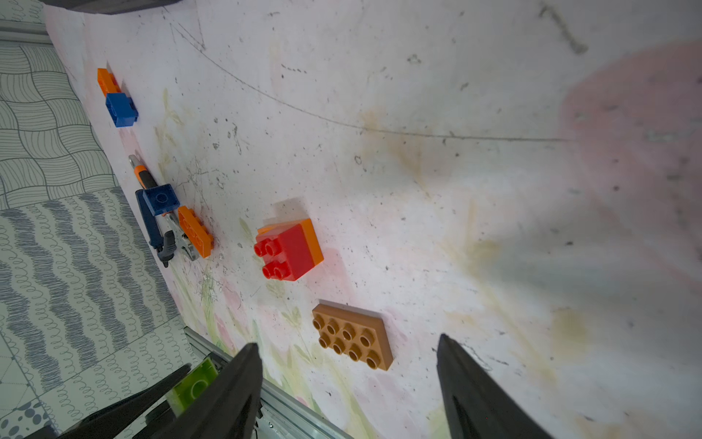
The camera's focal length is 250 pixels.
After mirroring the image horizontally, which of the two has the smaller x coordinate, the small green lego brick near <184, 394> or the long brown studded plastic brick near <352, 333>? Return JSON.
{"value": "the long brown studded plastic brick"}
If this camera image were flipped horizontally twice, which side of the long brown studded plastic brick near <352, 333> would the small green lego brick near <184, 394> be on: left or right? Return JSON.
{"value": "left"}
